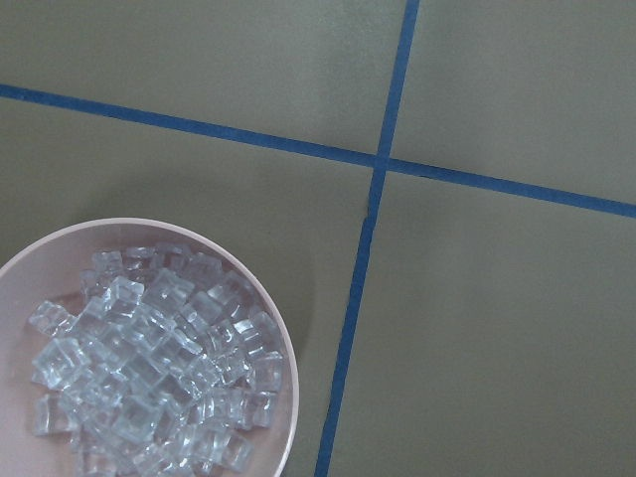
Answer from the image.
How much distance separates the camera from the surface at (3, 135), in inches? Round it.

Roughly 14in

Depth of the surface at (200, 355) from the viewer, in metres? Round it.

Roughly 0.30m

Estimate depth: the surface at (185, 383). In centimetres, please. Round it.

Roughly 30cm

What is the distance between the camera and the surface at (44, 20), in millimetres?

Roughly 365mm

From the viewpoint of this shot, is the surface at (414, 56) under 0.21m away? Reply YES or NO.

NO

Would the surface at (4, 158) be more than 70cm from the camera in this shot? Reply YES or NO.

NO

